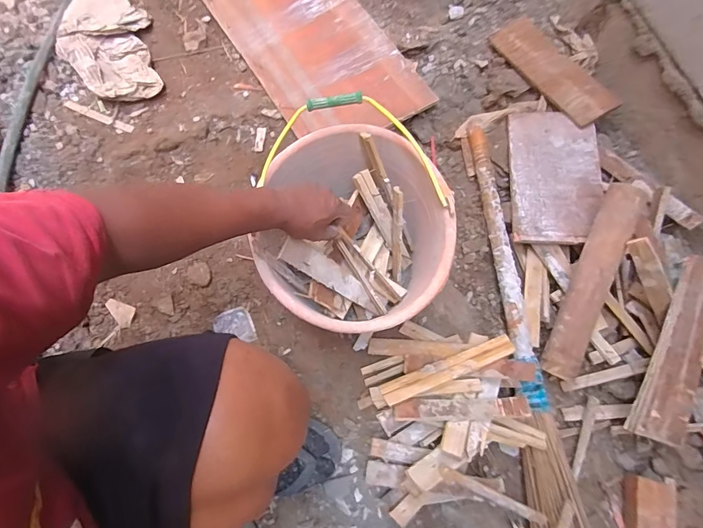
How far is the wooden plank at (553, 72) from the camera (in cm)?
90.5
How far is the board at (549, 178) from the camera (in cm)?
82.2
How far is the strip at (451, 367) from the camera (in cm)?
66.8
